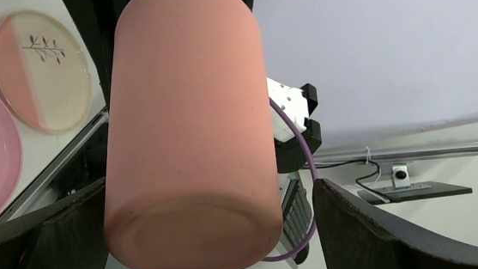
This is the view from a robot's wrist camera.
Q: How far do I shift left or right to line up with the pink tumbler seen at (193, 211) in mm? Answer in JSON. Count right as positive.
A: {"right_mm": -4}
